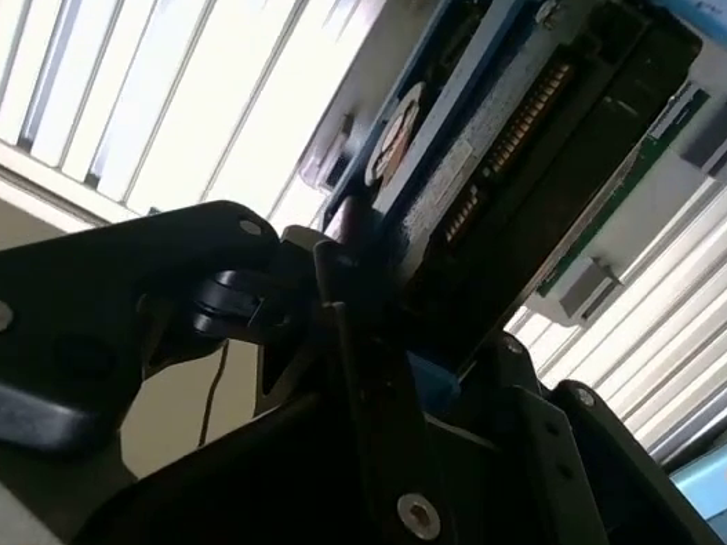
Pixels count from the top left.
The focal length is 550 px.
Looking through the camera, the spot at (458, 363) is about 11.6 centimetres away.
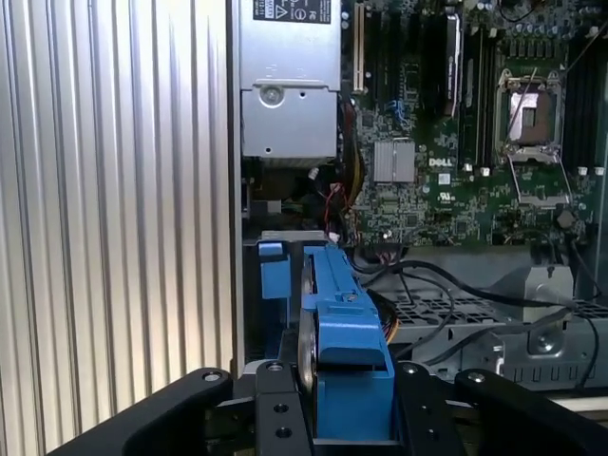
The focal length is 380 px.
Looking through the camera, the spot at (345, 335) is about 10.9 centimetres away.
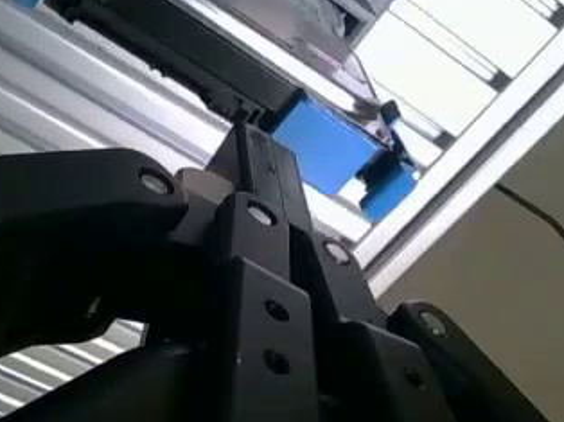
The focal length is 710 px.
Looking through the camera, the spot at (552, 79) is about 35.2 centimetres away.
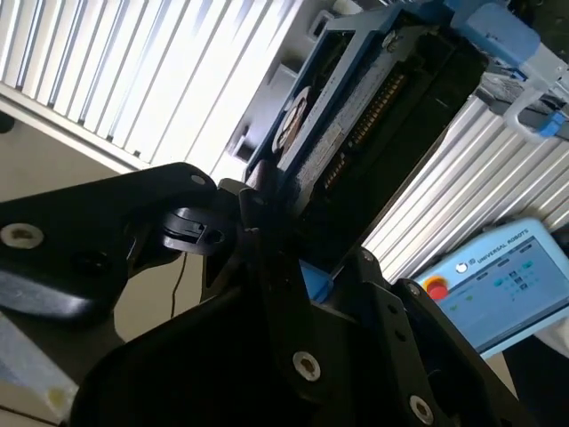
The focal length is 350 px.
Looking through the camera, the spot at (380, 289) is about 10.2 centimetres away.
